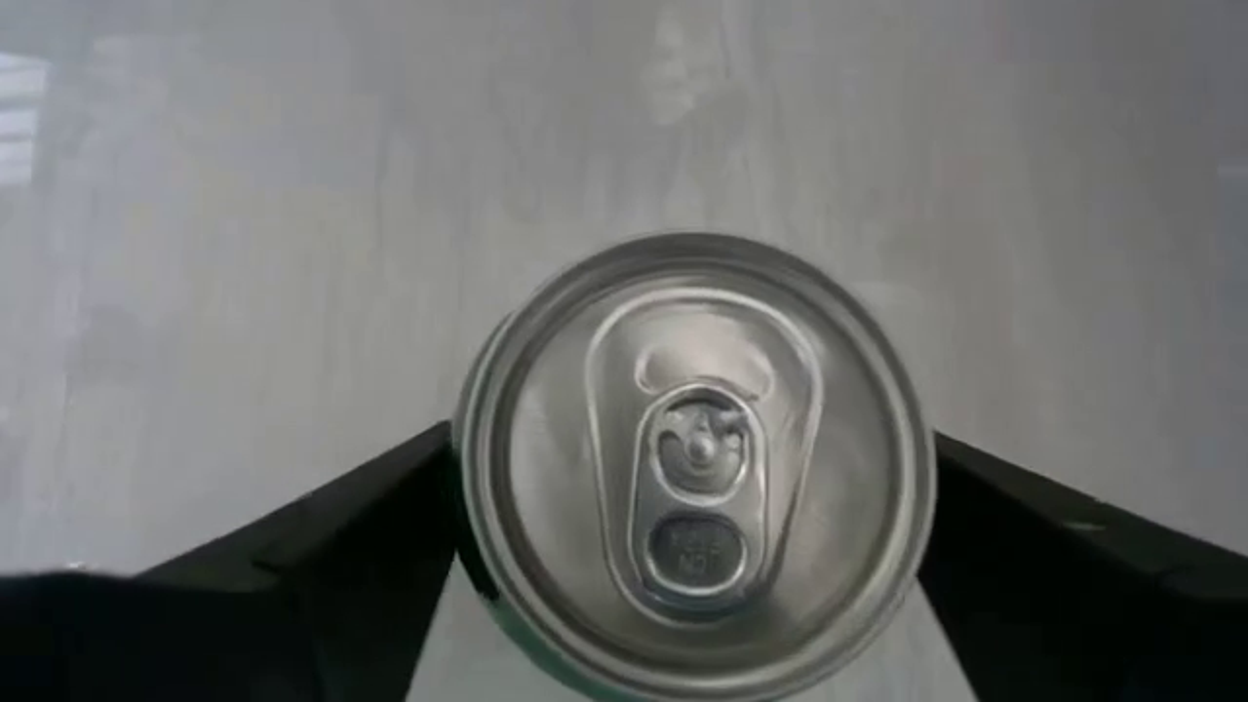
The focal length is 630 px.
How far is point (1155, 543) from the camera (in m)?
0.063
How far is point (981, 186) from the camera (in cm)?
22.4
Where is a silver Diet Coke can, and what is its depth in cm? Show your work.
Location: (695, 437)
Edges: (461, 467), (933, 467)
Apparent span = 933 - 461 = 472 px
True span ≈ 6.6 cm
Depth = focal length · true span / apparent span = 630 · 6.6 / 472 = 8.8 cm
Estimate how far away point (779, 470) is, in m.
0.089
